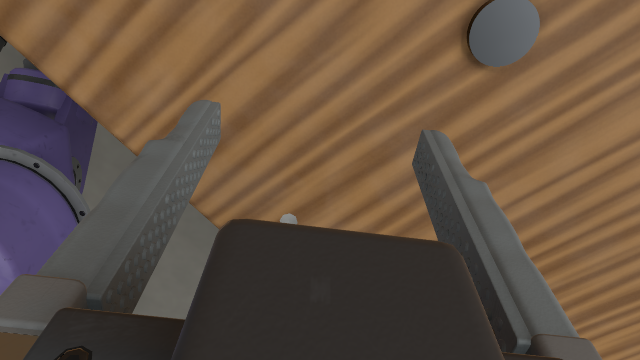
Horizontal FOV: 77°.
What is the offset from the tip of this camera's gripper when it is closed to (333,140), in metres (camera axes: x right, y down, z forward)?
(0.010, -0.012, 0.146)

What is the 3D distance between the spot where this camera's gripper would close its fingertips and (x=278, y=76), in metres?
0.135

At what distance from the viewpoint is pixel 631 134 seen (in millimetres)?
306

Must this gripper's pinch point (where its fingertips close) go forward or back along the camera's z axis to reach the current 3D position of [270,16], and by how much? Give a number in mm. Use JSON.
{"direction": "forward", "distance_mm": 99}

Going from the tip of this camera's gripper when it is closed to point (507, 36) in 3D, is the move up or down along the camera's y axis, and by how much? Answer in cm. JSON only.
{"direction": "up", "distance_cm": 7.4}

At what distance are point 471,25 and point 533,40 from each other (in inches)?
1.68

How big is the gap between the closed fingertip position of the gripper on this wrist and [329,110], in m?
0.137

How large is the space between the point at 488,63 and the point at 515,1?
0.130 feet

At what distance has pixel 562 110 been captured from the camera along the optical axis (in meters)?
0.297

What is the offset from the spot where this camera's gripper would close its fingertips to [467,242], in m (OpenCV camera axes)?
(0.040, 0.036, -0.058)

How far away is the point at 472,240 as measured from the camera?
107 millimetres

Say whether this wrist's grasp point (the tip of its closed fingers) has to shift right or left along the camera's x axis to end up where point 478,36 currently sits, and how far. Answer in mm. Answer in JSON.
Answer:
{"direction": "right", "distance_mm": 103}

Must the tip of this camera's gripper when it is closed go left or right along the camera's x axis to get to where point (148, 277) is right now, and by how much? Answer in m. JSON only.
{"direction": "left", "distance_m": 0.043}

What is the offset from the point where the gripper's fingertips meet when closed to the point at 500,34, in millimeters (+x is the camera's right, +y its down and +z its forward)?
(117, -76, 96)

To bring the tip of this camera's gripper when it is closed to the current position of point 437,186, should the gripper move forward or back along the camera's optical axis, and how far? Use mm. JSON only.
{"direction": "back", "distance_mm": 29}

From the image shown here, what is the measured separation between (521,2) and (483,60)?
3.9 cm

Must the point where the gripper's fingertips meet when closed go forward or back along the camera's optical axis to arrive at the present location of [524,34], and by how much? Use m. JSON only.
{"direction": "forward", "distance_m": 0.096}

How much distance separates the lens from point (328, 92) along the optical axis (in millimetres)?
293

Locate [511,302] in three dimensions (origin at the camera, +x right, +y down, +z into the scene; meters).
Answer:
(0.042, 0.027, 0.089)

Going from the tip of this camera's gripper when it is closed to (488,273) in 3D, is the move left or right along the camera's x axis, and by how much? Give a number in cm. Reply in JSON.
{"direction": "right", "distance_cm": 4.0}
